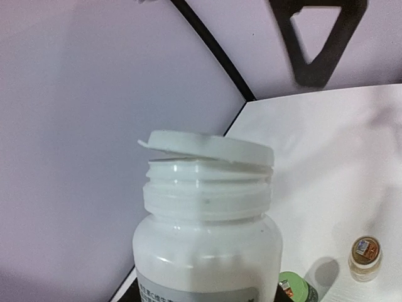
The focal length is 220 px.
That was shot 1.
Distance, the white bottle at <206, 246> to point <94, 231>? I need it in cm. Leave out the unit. 60.3
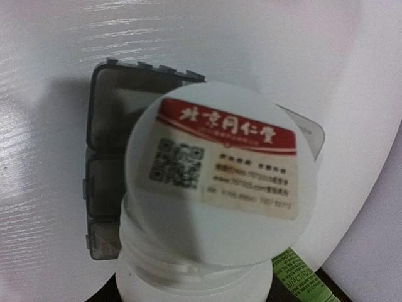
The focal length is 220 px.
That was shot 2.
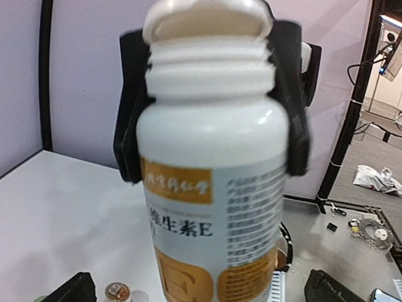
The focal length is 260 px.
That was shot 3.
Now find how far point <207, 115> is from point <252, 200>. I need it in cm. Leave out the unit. 2.6
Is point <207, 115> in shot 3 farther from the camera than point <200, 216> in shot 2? Yes.
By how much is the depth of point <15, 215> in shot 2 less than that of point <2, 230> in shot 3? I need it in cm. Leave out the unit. 39.3
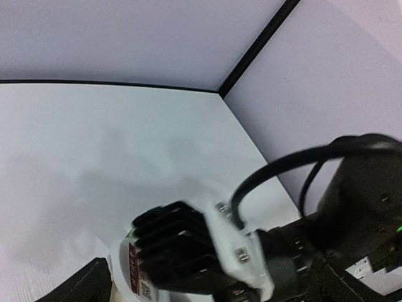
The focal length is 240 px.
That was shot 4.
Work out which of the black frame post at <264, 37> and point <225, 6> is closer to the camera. point <225, 6>
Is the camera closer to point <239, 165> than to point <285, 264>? No.
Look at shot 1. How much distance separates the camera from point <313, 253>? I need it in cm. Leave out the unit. 30.5
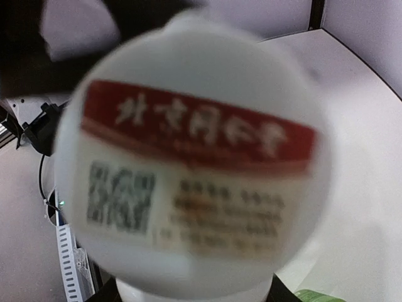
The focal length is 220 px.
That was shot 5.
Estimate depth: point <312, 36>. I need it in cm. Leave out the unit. 49.5
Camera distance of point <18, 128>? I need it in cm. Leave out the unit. 49.5
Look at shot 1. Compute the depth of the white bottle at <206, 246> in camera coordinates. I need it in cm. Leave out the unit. 5.1
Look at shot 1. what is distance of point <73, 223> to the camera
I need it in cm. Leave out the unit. 50.2
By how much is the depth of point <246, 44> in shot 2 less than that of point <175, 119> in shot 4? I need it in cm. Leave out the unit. 61.1
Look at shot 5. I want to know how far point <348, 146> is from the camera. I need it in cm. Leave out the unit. 32.5
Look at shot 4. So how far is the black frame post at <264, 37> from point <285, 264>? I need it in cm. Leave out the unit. 83.3
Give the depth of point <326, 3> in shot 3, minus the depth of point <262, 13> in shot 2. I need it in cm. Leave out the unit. 48.5
